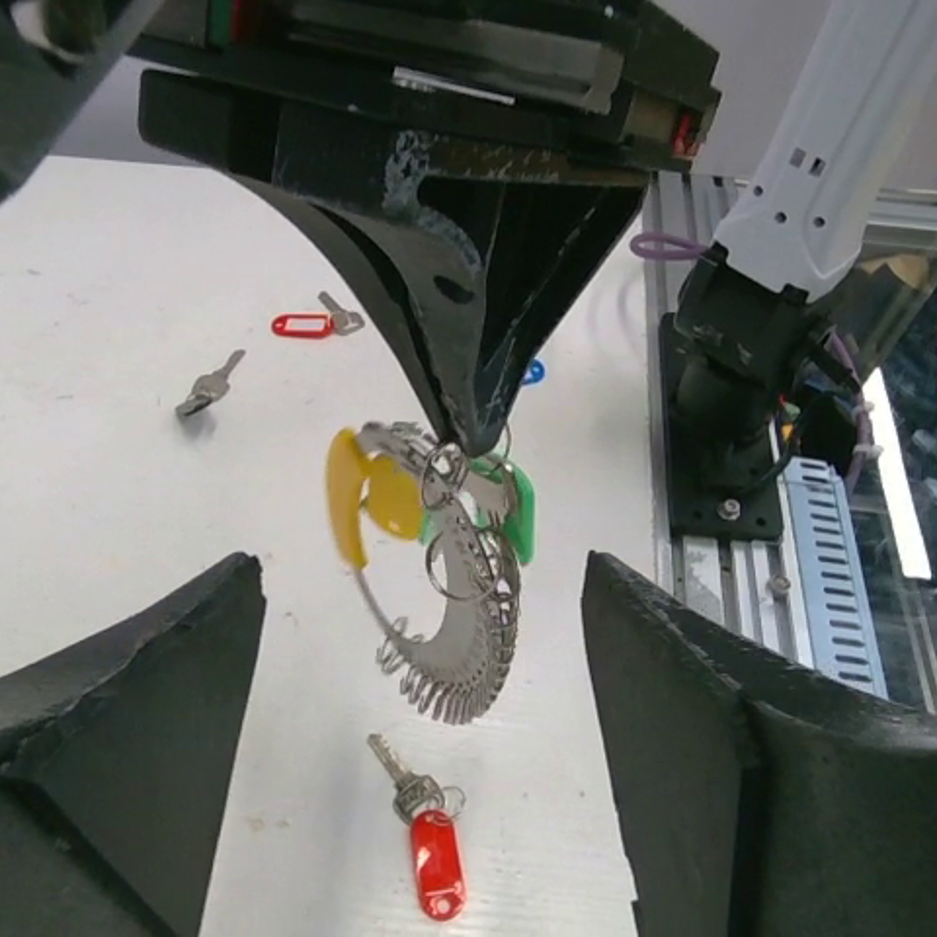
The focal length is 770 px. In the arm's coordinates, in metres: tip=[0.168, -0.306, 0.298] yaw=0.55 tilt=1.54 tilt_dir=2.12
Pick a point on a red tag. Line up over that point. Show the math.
Red tag: pixel (434, 855)
Spot straight below the gripper: (429, 864)
Error right in the image ≈ 0.002 m
Error up in the image ≈ 0.003 m
Image right, in the arm's axes = (cos(yaw), sin(yaw)) = (cos(0.55), sin(0.55)) = (0.853, 0.523)
Image up, in the arm's axes = (-sin(yaw), cos(yaw)) = (-0.523, 0.853)
Move = error right × image right + error up × image up = 0.002 × (0.853, 0.523) + 0.003 × (-0.523, 0.853) = (0.000, 0.004) m
Target = tip + move = (0.168, -0.306) + (0.000, 0.004) = (0.168, -0.302) m
Distance to move = √(0.000² + 0.004²) = 0.004 m
Lined up before moving (within 0.02 m)? 0.004 < 0.02, so yes
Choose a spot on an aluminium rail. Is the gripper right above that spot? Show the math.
Aluminium rail: pixel (703, 572)
Spot straight below the gripper: (429, 864)
Error right in the image ≈ 0.167 m
Error up in the image ≈ 0.165 m
Image right, in the arm's axes = (cos(yaw), sin(yaw)) = (cos(0.55), sin(0.55)) = (0.853, 0.523)
Image up, in the arm's axes = (-sin(yaw), cos(yaw)) = (-0.523, 0.853)
Move = error right × image right + error up × image up = 0.167 × (0.853, 0.523) + 0.165 × (-0.523, 0.853) = (0.056, 0.228) m
Target = tip + move = (0.168, -0.306) + (0.056, 0.228) = (0.224, -0.078) m
Distance to move = √(0.056² + 0.228²) = 0.235 m
Lined up (within 0.02 m)? 0.235 ≥ 0.02, so no
